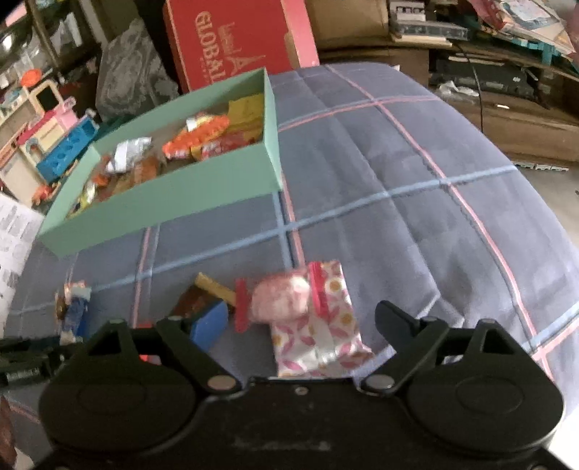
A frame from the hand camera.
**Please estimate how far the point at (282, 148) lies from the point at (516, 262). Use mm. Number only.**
271

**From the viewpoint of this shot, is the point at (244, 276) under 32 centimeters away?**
Yep.

